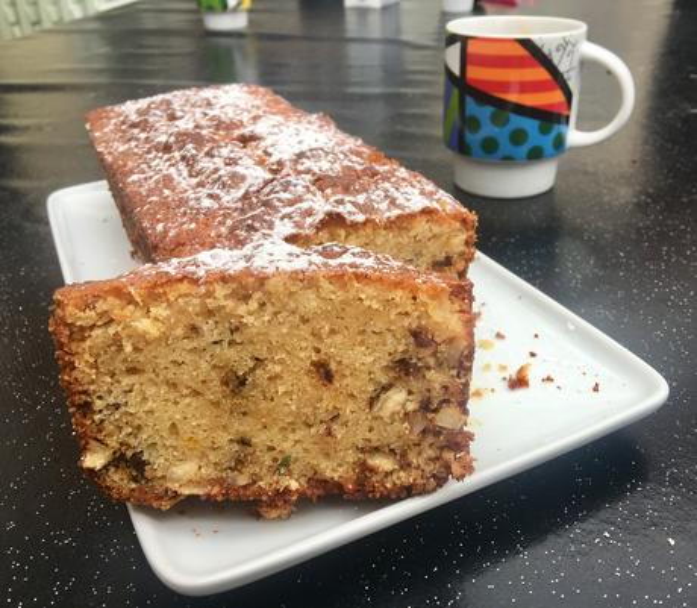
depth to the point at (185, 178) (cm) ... 44
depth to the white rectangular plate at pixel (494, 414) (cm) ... 38
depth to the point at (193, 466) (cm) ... 34
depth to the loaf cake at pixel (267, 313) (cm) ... 33
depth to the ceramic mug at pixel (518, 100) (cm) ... 51
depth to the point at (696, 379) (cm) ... 40
